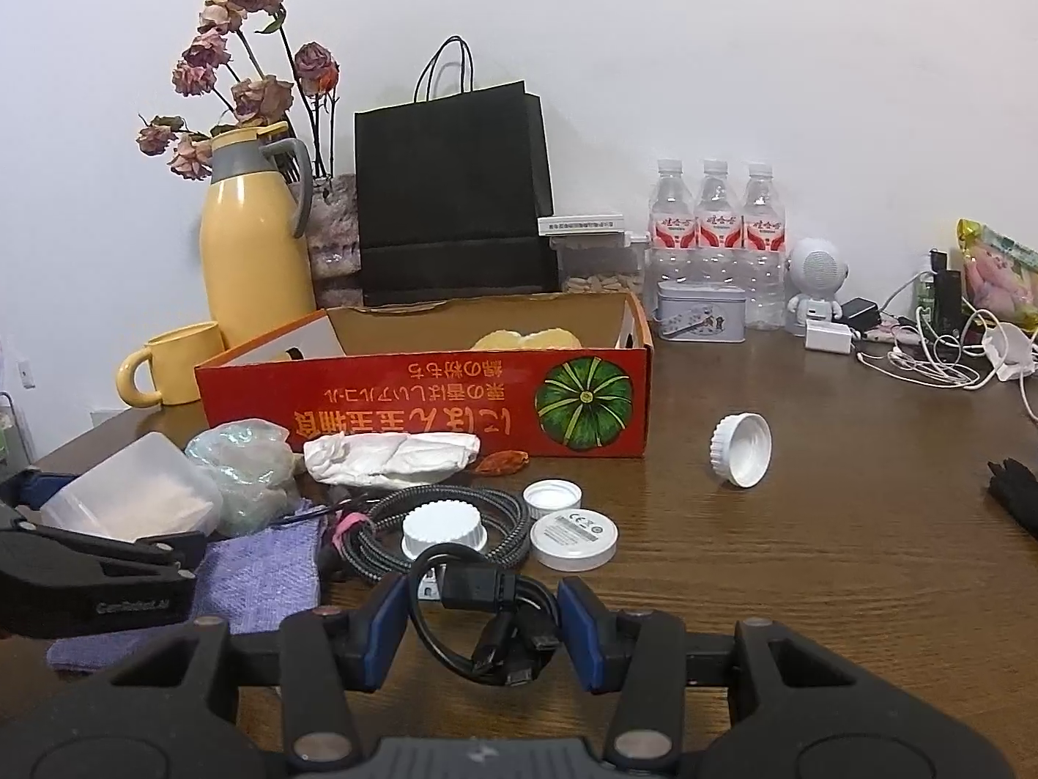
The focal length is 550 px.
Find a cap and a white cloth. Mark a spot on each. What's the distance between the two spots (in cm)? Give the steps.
Cap: pixel (741, 444), depth ≈ 28.3 cm
White cloth: pixel (379, 461), depth ≈ 30.1 cm
Difference in the image plane ≈ 20.3 cm
Depth difference = 30.1 − 28.3 = 1.8 cm
Total distance = √(difference in the image plane² + depth difference²) = √(20.3² + 1.8²) = 20.4 cm
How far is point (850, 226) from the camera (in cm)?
58.9
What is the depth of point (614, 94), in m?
0.617
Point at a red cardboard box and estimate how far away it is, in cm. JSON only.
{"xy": [342, 368], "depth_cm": 34.5}
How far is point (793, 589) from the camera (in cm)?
20.6
